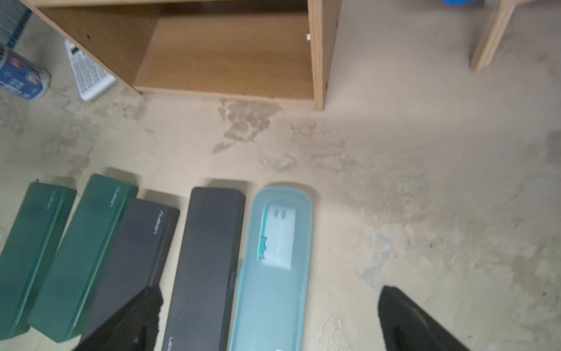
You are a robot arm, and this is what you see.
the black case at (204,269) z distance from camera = 0.273 m
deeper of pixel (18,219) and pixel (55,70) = pixel (55,70)
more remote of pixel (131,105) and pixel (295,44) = pixel (131,105)
